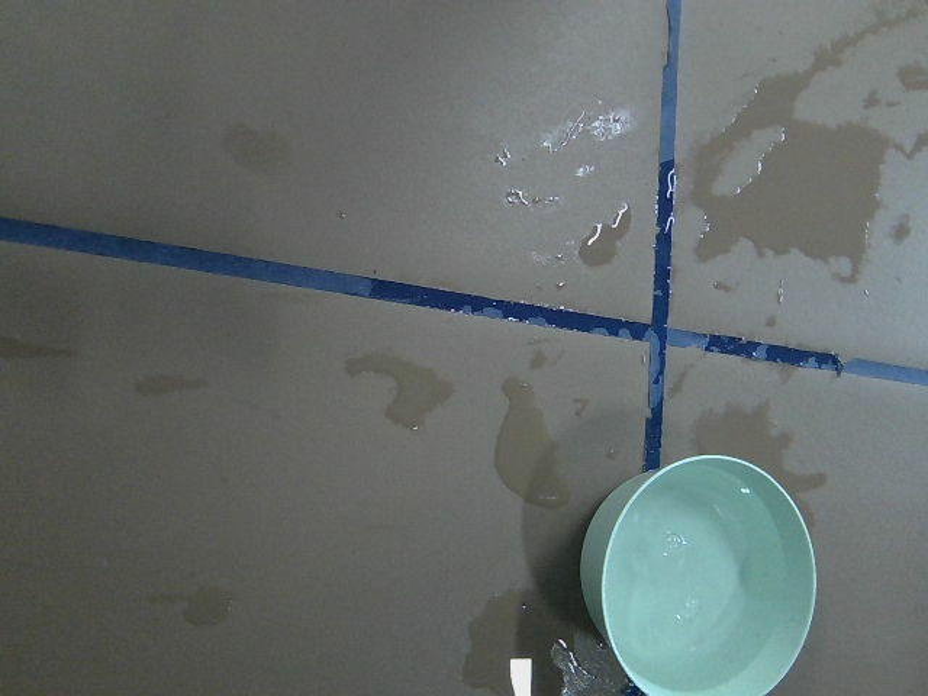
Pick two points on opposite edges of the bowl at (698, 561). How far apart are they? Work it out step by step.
Actual span ≈ 12.0 cm
Edge pixels: (582, 575), (815, 575)
Span in the image = 815 - 582 = 233 px
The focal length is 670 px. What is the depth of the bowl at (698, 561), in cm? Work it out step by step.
Depth = focal length · actual span / span in the image = 670 · 12.0 / 233 = 34.5 cm
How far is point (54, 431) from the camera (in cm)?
28.1
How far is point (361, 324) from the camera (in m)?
0.325
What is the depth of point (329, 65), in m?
0.332
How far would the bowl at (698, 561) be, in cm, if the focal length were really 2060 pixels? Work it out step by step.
Depth = focal length · actual span / span in the image = 2060 · 12.0 / 233 = 106.1 cm
